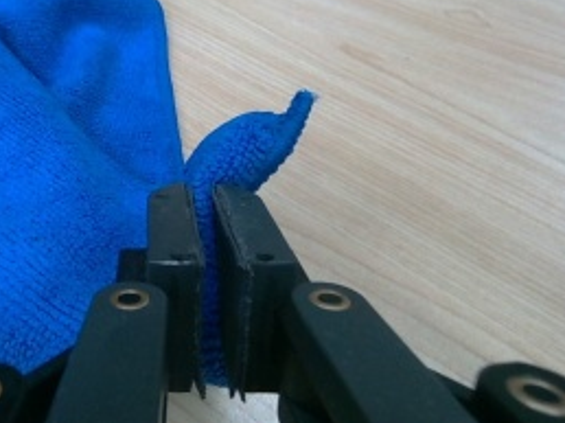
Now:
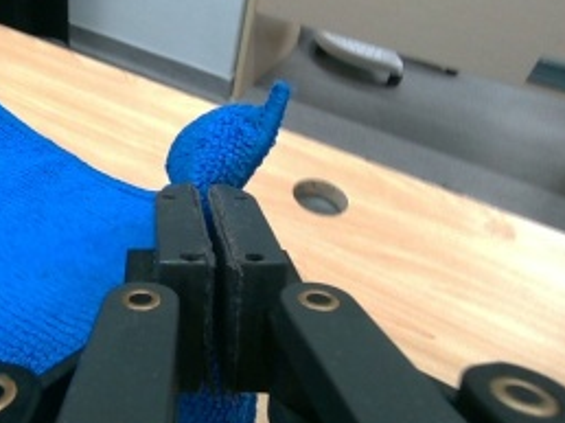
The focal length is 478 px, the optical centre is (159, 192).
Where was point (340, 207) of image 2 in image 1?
out of view
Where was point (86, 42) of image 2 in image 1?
out of view
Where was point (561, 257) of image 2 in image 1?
out of view
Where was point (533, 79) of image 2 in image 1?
out of view
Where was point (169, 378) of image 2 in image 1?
on the gripper
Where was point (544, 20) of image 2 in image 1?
out of view
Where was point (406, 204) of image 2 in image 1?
out of view
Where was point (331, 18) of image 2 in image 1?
out of view
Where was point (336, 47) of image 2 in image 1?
out of view
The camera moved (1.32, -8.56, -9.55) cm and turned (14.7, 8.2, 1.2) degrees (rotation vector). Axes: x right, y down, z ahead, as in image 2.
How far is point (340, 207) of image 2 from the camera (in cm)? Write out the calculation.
Same point in image 1: out of view, so can't triangulate
Estimated depth ~ 42.5 cm
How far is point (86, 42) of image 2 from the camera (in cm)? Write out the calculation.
Same point in image 1: out of view, so can't triangulate
Estimated depth ~ 196.1 cm
